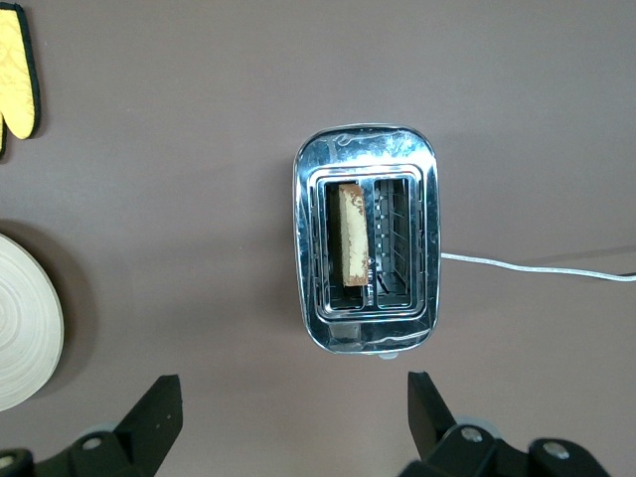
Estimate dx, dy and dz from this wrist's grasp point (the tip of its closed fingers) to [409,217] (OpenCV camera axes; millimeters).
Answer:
(106, -84, 243)

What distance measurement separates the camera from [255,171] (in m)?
0.575

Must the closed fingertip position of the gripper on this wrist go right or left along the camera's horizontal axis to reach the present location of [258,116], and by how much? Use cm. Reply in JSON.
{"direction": "left", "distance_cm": 7.9}

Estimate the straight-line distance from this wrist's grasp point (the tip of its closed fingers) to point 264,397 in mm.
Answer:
515

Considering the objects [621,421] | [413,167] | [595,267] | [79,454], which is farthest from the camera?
[621,421]

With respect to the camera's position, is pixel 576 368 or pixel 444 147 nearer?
pixel 444 147

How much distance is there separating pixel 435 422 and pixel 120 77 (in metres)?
0.623

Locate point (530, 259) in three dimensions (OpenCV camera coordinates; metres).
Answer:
(0.323, 0.031, 0.589)

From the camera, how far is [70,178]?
58.1 cm

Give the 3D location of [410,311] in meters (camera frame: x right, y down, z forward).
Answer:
(0.099, 0.078, 0.422)

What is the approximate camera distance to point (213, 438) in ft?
2.117

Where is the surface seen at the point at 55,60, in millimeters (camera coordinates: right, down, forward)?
(-385, -262, 554)

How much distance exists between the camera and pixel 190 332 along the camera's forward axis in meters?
0.617

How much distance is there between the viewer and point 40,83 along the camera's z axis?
55.9 cm

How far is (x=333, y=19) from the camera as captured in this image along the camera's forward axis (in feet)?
1.774

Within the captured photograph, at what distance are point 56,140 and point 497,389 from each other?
2.599ft

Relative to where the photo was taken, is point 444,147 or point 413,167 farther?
point 444,147

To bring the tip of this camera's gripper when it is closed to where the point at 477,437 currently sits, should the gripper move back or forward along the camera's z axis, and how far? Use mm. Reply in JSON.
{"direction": "back", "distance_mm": 62}

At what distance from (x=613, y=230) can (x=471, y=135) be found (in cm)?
26.4

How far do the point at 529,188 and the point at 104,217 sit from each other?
25.46 inches

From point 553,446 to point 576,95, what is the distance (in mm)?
609

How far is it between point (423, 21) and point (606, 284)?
0.486 m

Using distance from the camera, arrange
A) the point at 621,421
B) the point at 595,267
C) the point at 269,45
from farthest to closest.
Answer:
the point at 621,421, the point at 595,267, the point at 269,45

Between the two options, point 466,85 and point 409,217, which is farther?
point 466,85

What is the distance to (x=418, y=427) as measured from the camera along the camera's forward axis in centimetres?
13.6

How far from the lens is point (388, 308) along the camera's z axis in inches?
16.79

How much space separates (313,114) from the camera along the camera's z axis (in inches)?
22.10
